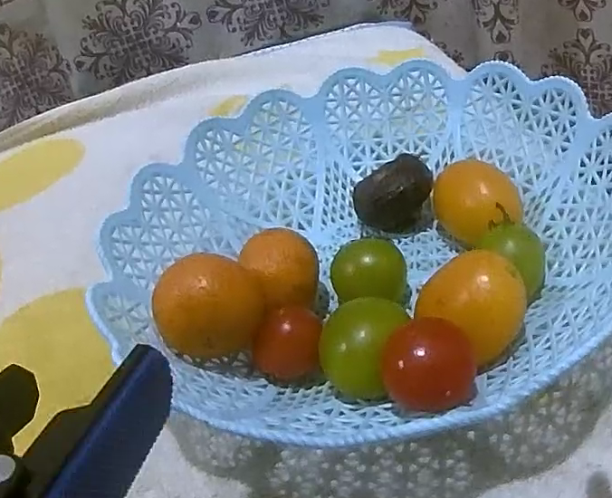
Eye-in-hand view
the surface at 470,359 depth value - 6.2 in
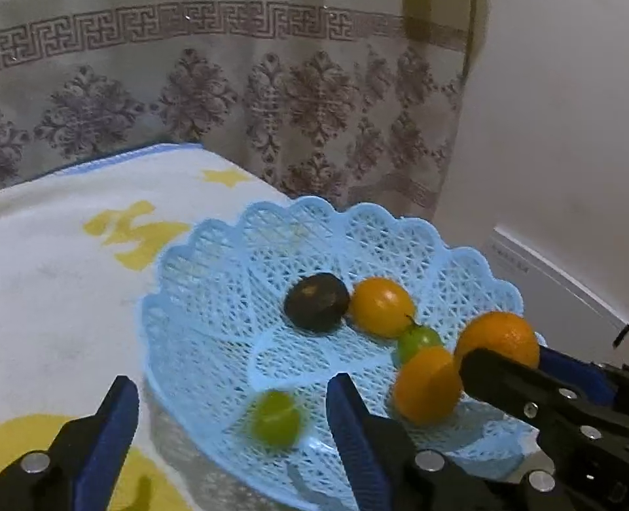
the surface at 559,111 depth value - 28.0 in
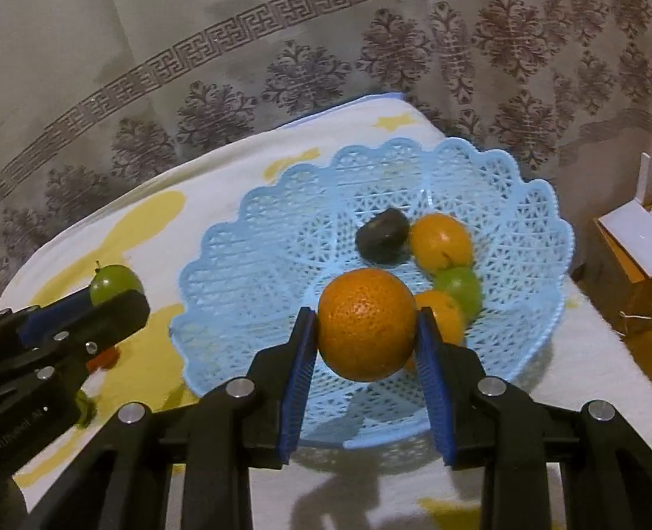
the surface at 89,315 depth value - 5.2 in
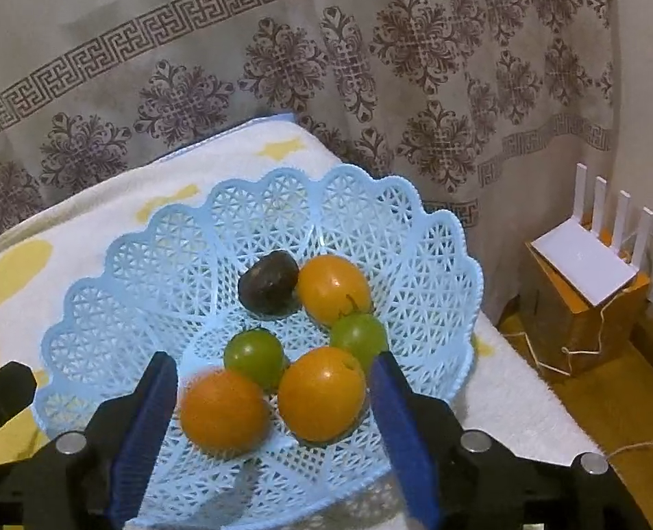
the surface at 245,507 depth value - 5.1 in
